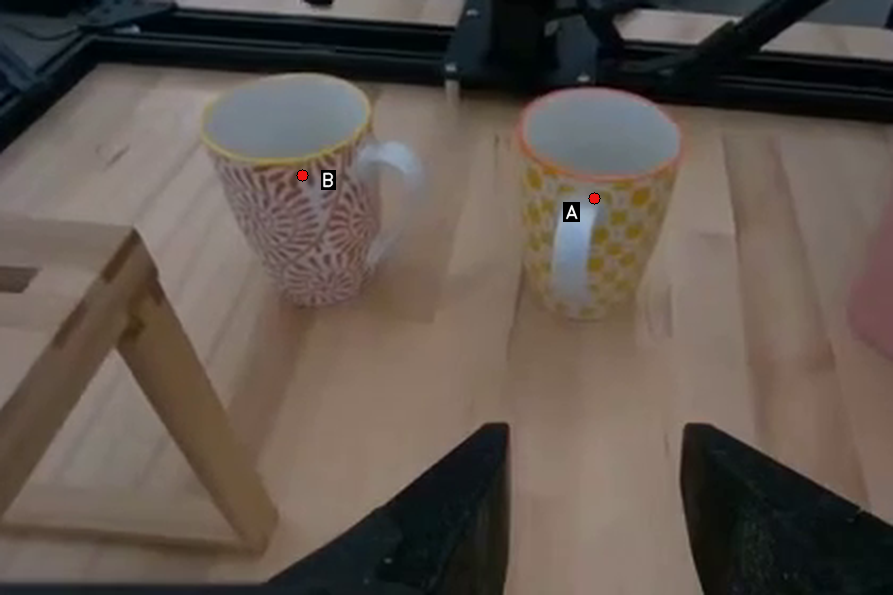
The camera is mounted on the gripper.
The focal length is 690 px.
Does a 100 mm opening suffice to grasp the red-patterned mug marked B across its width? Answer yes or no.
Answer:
Yes
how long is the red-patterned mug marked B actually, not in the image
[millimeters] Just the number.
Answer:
117
